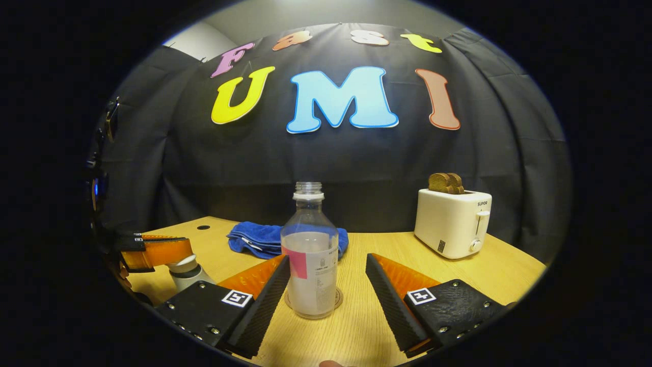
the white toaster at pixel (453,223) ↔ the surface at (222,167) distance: 745 mm.
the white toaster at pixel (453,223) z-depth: 246 mm.
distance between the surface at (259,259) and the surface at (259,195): 278 mm.
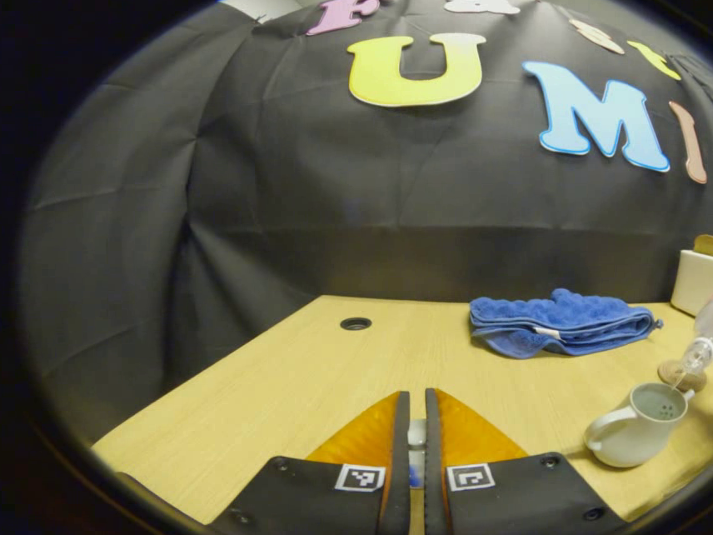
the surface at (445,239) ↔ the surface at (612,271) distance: 396 mm.
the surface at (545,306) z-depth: 373 mm.
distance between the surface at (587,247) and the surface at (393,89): 570 mm.
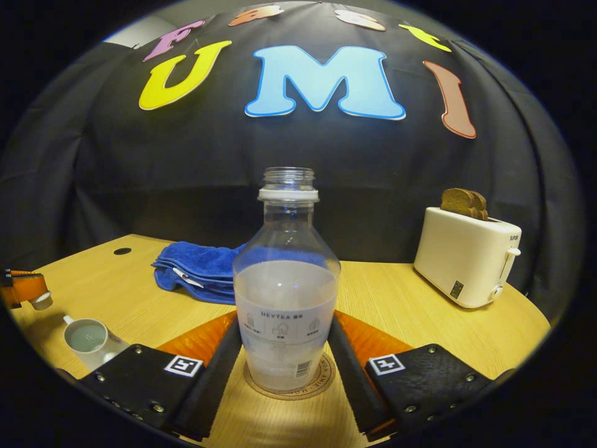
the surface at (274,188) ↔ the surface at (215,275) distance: 221 mm.
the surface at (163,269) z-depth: 285 mm.
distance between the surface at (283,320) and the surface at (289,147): 372 mm.
